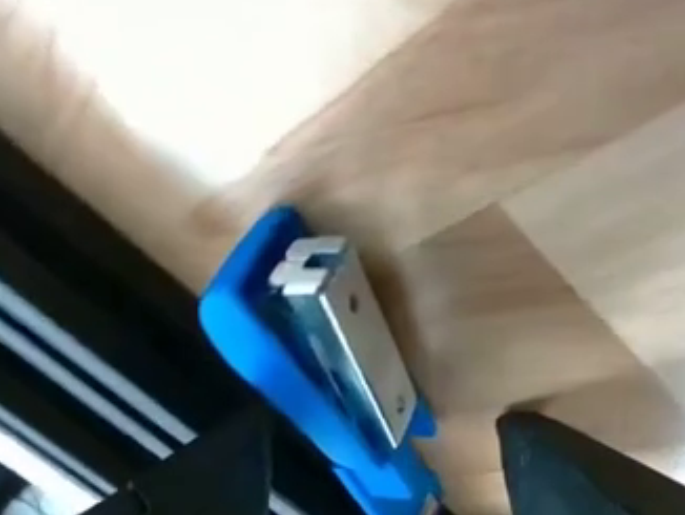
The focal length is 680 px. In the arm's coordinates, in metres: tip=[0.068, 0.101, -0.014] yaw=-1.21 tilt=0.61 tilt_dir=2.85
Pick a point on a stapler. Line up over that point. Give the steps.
Stapler: pixel (333, 360)
Where the gripper would land: (388, 434)
Offset right in the picture ≈ -0.007 m
Offset up in the picture ≈ 0.022 m
Picture right, in the arm's axes = (cos(yaw), sin(yaw)) = (cos(-1.21), sin(-1.21)) = (0.353, -0.936)
Picture up, in the arm's axes = (-sin(yaw), cos(yaw)) = (0.936, 0.353)
Move = offset right × picture right + offset up × picture up = -0.007 × (0.353, -0.936) + 0.022 × (0.936, 0.353) = (0.018, 0.014) m
New position = tip + move = (0.068, 0.101) + (0.018, 0.014) = (0.086, 0.115) m
Distance to move = √(0.018² + 0.014²) = 0.023 m
Lined up already (within 0.02 m)? 0.023 ≥ 0.02, so no
